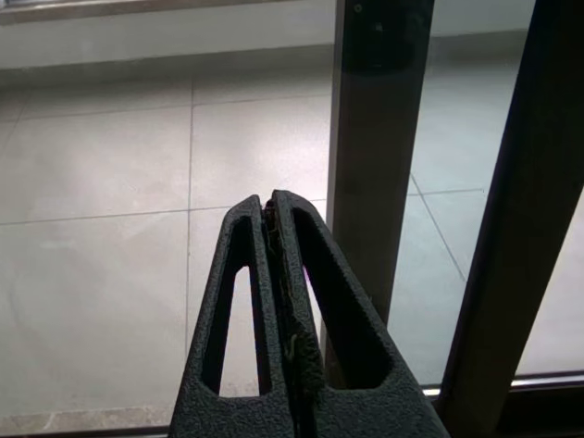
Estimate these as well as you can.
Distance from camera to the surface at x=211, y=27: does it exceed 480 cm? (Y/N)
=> N
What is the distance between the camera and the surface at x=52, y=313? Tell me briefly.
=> 127 cm from the camera.
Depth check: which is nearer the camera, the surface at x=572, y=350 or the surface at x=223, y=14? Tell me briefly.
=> The surface at x=572, y=350 is closest.
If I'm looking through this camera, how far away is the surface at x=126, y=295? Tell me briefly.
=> I'd estimate 132 cm.
